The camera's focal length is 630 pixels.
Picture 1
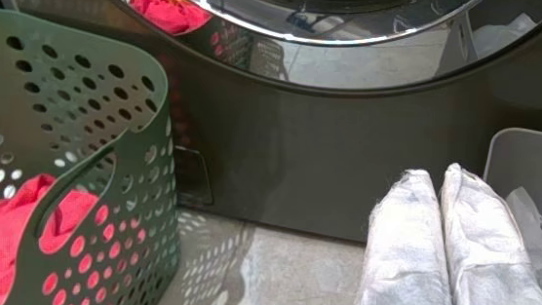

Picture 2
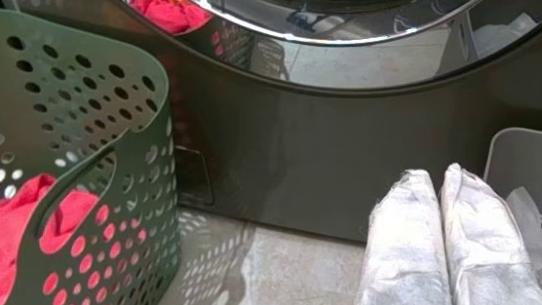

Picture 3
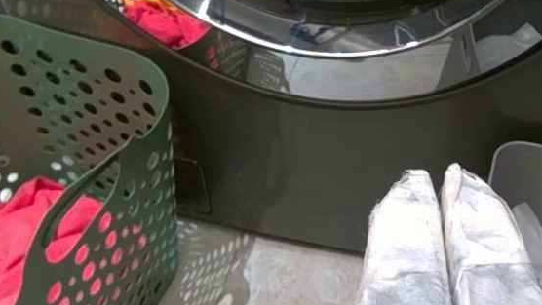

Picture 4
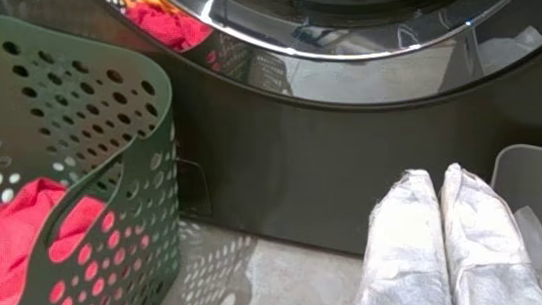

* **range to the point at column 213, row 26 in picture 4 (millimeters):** 604
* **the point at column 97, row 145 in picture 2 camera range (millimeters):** 832
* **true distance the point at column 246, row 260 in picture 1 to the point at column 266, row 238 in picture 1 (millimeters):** 45
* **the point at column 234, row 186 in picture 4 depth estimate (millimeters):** 814
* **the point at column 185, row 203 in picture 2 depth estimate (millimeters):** 906
